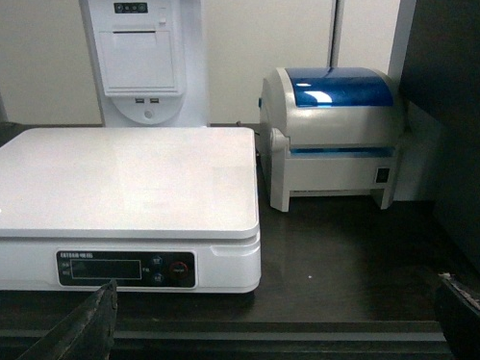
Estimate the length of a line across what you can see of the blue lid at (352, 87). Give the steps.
True span ≈ 12.0 cm
Endpoints: (292, 87), (387, 87)
Span in pixels = 387 - 292 = 95 px
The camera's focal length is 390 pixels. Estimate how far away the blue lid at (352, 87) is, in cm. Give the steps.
Distance from the camera = focal length × true span / span in pixels = 390 × 12.0 / 95 = 49.3 cm
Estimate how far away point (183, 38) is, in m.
0.590
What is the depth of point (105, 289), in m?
0.095
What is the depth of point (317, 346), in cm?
39.5
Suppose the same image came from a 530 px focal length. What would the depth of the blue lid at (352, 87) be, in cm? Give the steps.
Distance from the camera = focal length × true span / span in pixels = 530 × 12.0 / 95 = 66.9 cm
